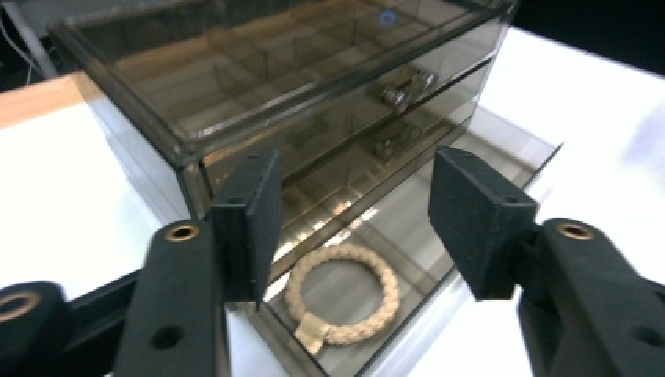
distance from camera to pixel (182, 250)? -> 6.6 cm
distance from camera to pixel (397, 322)? -> 17.5 cm
distance from camera to the open bottom drawer near (405, 231)? -> 21.5 cm
distance from camera to pixel (408, 18)? -> 26.1 cm
distance from camera to pixel (8, 143)? -> 25.4 cm
distance from camera to pixel (537, 335)? -> 6.9 cm
What's the distance from my viewpoint to pixel (61, 79)? -> 35.0 cm
